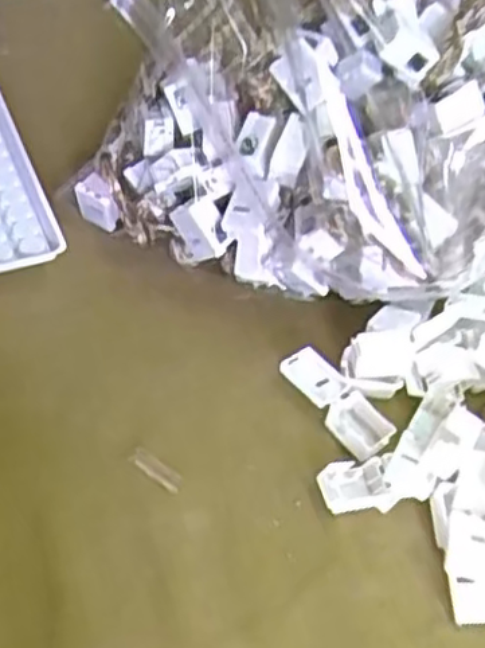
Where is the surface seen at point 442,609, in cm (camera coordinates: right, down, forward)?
(7.6, 10.9, 32.2)

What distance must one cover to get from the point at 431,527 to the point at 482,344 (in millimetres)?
89

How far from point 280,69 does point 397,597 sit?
22.3 cm

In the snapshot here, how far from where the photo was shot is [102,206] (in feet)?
1.332

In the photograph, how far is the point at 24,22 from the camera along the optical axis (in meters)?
0.516

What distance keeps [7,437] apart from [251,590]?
0.385ft

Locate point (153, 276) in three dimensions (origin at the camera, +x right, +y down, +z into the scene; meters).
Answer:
(-0.044, -0.023, 0.407)

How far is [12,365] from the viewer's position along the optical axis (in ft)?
1.165

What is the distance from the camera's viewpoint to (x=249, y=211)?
1.242ft

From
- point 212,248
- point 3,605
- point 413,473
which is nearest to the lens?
point 3,605

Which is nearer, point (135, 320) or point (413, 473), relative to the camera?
point (413, 473)

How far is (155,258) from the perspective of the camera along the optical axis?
1.356 ft

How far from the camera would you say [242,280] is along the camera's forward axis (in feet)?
1.286

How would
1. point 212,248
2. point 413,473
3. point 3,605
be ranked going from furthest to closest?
1. point 212,248
2. point 413,473
3. point 3,605

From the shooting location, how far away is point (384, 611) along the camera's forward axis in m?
0.317

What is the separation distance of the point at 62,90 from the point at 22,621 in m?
0.347

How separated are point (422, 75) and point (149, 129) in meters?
0.121

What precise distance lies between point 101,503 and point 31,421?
0.048 meters

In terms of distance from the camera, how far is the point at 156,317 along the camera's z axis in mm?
391

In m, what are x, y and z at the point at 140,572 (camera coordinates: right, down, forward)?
(-0.039, 0.094, 0.309)

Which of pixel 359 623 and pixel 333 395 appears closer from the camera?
pixel 359 623

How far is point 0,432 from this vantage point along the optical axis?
338 millimetres
